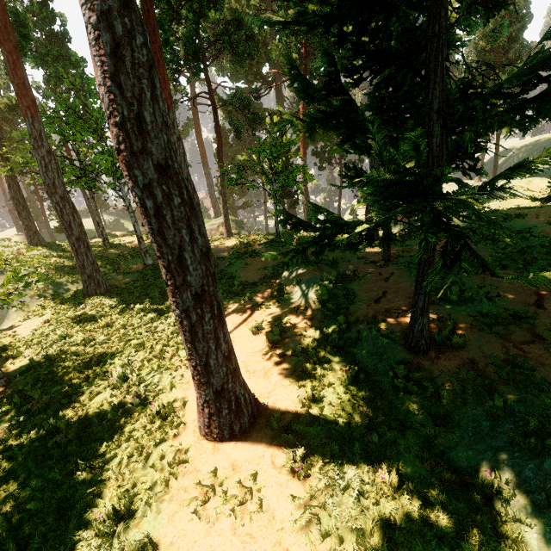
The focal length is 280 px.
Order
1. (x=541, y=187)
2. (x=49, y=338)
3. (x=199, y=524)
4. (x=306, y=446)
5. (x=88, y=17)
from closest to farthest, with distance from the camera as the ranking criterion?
1. (x=88, y=17)
2. (x=199, y=524)
3. (x=306, y=446)
4. (x=49, y=338)
5. (x=541, y=187)

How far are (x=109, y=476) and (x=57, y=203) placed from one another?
13.6 metres

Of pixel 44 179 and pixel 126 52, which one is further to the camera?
pixel 44 179

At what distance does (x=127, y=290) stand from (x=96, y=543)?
1322cm

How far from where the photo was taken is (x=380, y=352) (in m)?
7.14

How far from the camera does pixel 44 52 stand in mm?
21641

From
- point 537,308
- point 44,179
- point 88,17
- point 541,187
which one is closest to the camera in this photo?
point 88,17

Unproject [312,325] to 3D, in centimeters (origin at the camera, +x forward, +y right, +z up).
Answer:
(944, 125, -173)

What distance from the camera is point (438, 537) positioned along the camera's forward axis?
390cm

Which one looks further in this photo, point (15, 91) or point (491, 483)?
point (15, 91)

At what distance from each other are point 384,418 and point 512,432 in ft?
6.74

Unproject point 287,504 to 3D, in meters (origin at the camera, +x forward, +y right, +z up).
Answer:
(4.54, 0.19, -3.78)

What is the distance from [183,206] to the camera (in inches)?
176

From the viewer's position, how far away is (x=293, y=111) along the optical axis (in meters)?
34.1

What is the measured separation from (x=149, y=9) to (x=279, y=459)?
19.7m

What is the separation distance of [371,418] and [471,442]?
67.4 inches

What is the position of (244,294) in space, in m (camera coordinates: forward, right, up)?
(13.09, -1.49, -0.92)

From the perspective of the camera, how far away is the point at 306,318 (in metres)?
10.0

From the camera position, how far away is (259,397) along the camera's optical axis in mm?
6891

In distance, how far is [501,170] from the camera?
63.5 m

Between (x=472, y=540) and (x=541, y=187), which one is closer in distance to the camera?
(x=472, y=540)

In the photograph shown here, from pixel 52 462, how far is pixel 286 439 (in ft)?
17.2

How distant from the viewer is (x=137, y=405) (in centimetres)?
726
